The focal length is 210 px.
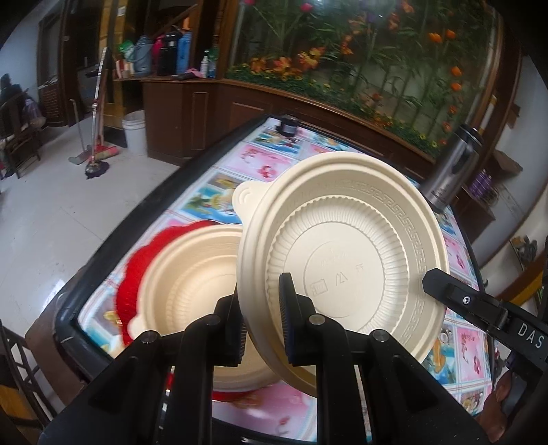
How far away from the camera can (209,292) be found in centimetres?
20.2

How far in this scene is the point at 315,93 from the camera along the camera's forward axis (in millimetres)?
1134

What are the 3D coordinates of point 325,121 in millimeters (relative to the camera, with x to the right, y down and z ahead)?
(392, -653, 1190)

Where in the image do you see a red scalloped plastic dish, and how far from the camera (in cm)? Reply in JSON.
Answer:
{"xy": [136, 270], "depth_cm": 19.4}

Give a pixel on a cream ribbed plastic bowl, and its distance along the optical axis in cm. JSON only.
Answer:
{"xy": [191, 273], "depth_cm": 19.6}

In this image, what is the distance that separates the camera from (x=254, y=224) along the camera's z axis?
96 millimetres

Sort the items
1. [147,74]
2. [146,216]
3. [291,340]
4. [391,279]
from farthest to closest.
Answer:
[147,74] → [146,216] → [391,279] → [291,340]

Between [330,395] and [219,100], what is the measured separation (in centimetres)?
158.3

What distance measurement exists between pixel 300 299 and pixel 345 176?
0.081 metres

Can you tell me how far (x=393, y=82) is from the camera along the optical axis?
91.9 cm

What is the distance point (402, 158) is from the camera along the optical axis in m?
1.149

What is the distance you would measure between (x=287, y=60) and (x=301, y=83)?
0.181m

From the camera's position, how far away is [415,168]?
115.2cm

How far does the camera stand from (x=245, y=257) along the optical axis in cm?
9.3

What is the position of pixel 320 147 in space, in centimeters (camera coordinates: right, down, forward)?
(17.0, -22.8, 58.4)

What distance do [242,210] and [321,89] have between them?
1.375m

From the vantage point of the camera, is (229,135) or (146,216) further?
(229,135)

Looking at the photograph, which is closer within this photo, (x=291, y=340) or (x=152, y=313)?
(x=291, y=340)

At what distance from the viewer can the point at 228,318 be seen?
0.082 metres
